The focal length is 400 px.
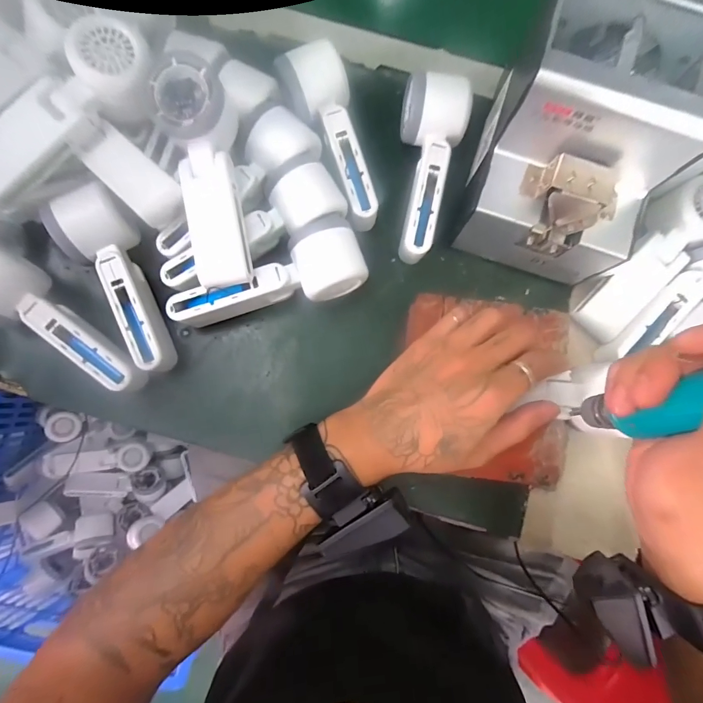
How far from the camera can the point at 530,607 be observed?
1.520ft

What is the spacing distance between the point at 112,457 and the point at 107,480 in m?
0.042

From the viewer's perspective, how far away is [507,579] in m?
0.477

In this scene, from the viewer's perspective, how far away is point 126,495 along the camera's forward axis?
73.1 cm

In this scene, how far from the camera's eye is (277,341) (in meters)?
0.365

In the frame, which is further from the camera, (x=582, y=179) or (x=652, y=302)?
(x=652, y=302)

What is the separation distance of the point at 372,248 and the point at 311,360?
0.120 metres

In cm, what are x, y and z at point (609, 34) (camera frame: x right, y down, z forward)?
(18.5, -22.7, 28.5)

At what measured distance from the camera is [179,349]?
0.361m

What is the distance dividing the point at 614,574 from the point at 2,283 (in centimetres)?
47.2

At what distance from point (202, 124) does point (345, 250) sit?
0.460ft

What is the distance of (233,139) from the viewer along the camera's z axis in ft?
1.091

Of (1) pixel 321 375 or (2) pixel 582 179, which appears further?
(1) pixel 321 375

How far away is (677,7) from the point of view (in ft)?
0.847

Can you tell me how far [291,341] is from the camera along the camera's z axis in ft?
1.200

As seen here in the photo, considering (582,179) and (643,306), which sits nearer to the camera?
(582,179)

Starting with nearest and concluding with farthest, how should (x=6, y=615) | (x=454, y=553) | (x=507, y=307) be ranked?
(x=507, y=307)
(x=454, y=553)
(x=6, y=615)

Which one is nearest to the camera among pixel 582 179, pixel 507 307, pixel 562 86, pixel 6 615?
pixel 562 86

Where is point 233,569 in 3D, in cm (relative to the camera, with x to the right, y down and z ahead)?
(-7.8, 14.5, 26.4)

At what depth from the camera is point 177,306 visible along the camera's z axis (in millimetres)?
332

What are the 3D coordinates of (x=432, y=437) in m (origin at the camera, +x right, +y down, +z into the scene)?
(0.054, 0.058, 0.266)

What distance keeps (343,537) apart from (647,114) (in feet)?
1.125

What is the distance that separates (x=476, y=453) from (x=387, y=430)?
0.066m
